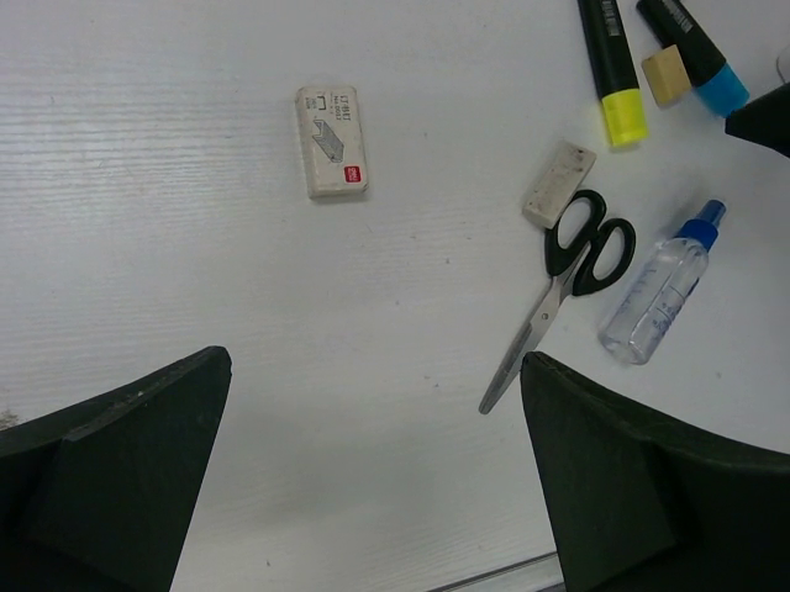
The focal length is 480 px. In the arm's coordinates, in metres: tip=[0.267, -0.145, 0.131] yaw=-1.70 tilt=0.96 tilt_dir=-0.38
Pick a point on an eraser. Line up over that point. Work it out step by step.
Eraser: pixel (327, 110)
Spot straight below the gripper: (306, 341)
Gap right in the picture ≈ 0.006 m
Gap up in the picture ≈ 0.119 m
Picture right, in the arm's axes = (cos(yaw), sin(yaw)) = (cos(-1.70), sin(-1.70)) = (-0.129, -0.992)
Picture up, in the arm's axes = (-sin(yaw), cos(yaw)) = (0.992, -0.129)
Move = gap right × picture right + gap up × picture up = 0.006 × (-0.129, -0.992) + 0.119 × (0.992, -0.129) = (0.117, -0.021) m
Goal = tip + move = (0.267, -0.145) + (0.117, -0.021) = (0.384, -0.166) m
Distance to move = √(0.117² + (-0.021)²) = 0.119 m
Lined up to begin with (within 0.02 m)? 0.119 ≥ 0.02, so no
